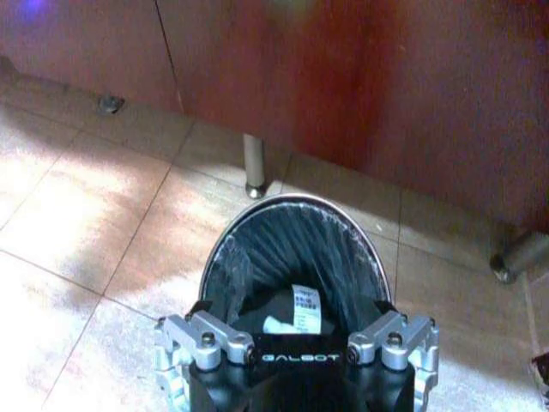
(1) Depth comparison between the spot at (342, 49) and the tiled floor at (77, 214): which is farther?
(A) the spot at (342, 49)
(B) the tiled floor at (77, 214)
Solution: B
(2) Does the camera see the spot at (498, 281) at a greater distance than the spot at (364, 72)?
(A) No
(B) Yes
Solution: B
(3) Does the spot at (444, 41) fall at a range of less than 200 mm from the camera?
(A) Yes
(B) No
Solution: B
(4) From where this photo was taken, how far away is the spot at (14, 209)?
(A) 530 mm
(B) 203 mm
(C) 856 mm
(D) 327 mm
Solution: C
